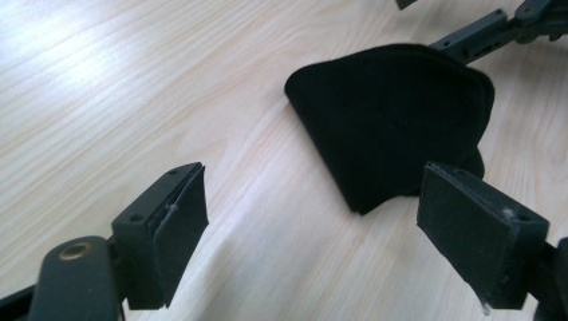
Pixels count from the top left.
Operator: Could you estimate how far pixel column 83, row 75 is from the camera? Answer in mm.
Robot: 175 mm
Operator: Let me know the depth of pixel column 452, row 125. Answer in mm.
Robot: 149 mm
Operator: Can you tell how far pixel column 137, row 75 is from the camera? Answer in mm.
Robot: 180 mm
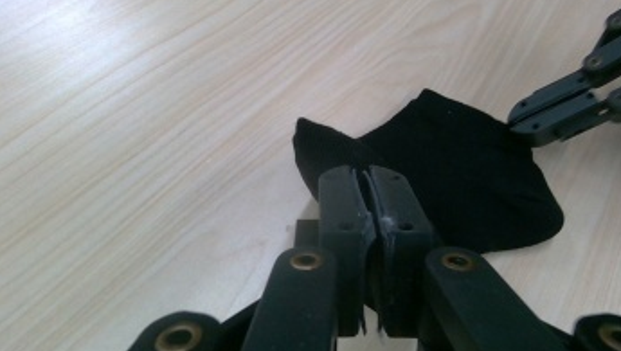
Operator: Could you estimate how far pixel column 105, row 258 is from the camera? Answer in mm.
Robot: 176 mm
Operator: Let me know the depth of pixel column 602, row 202. Answer in mm.
Robot: 214 mm
Operator: Can you tell how far pixel column 20, row 13 is from the camera? Answer in mm.
Robot: 238 mm
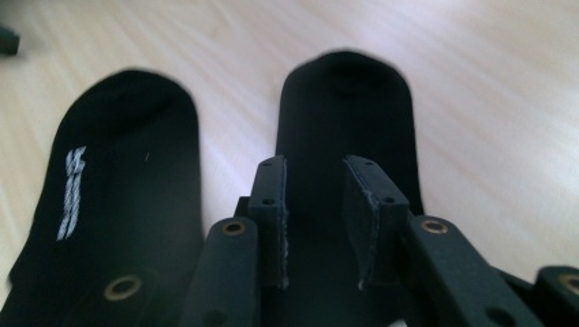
Operator: Could you estimate how far pixel column 83, row 175 is from the camera? Answer in mm.
Robot: 157 mm
Operator: Let me know the depth of pixel column 563, row 18. Answer in mm.
Robot: 233 mm
Operator: Can you tell how far pixel column 318, row 228 is from the camera? Answer in mm.
Robot: 134 mm
